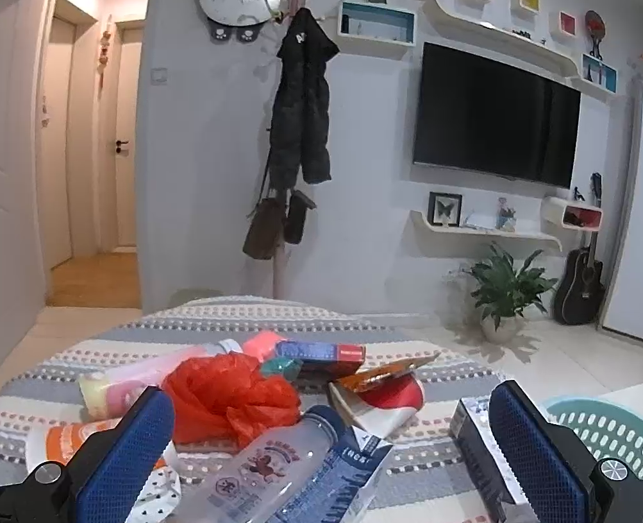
pixel (338,206) distance from viewpoint	1.92 m
depth diff pixel (59,142) - pixel (498,315)	0.66 m
farther object (pixel (222,405) | pixel (203,122))	pixel (203,122)
pixel (222,405)–pixel (250,491) distance	0.08 m
depth diff pixel (641,119) - pixel (250,491)	1.55 m
